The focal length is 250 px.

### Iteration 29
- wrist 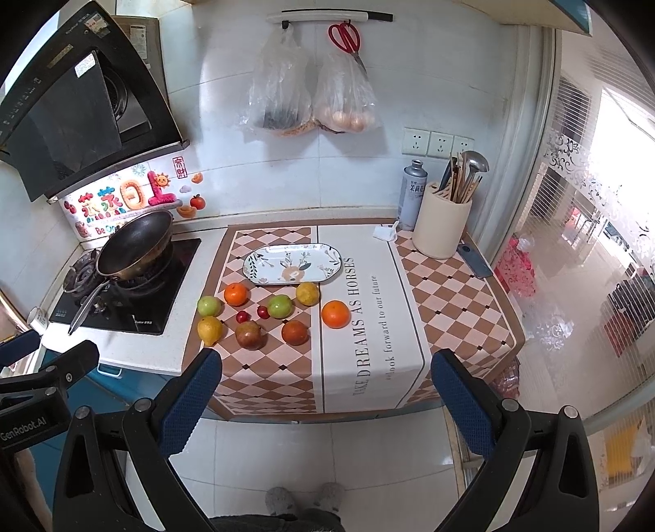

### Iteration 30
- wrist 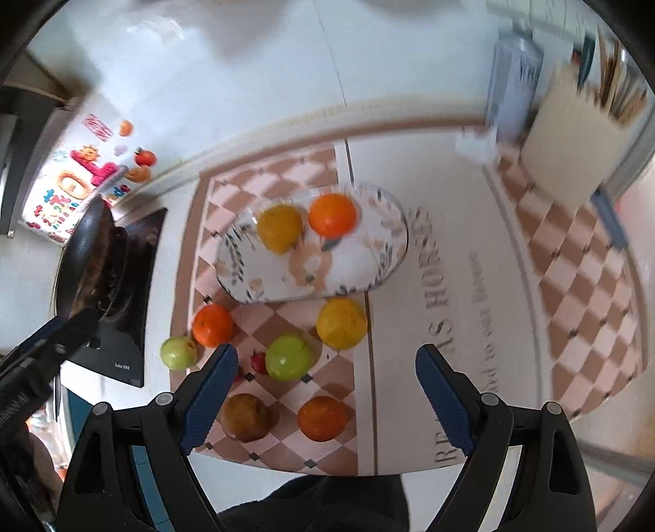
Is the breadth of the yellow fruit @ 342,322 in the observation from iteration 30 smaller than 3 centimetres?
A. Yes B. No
B. No
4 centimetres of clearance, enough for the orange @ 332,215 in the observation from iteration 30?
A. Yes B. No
B. No
